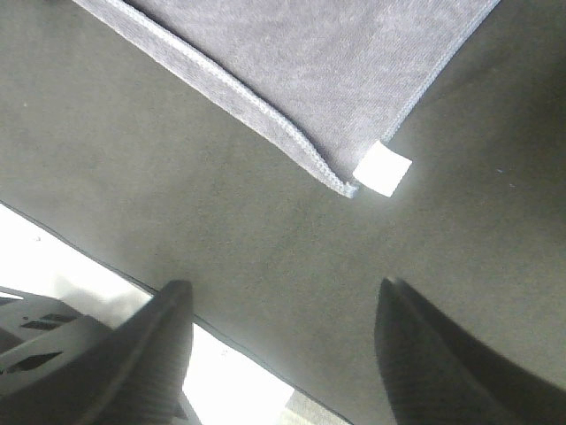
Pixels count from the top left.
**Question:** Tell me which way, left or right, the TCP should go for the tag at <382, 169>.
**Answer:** Right

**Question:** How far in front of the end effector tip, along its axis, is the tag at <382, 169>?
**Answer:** 153mm

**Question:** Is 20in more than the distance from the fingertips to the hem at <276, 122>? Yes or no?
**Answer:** Yes

